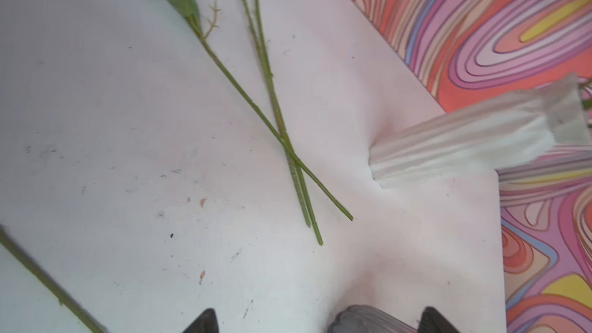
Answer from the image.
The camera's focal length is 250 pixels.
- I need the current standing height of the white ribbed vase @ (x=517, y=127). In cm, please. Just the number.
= 23.5
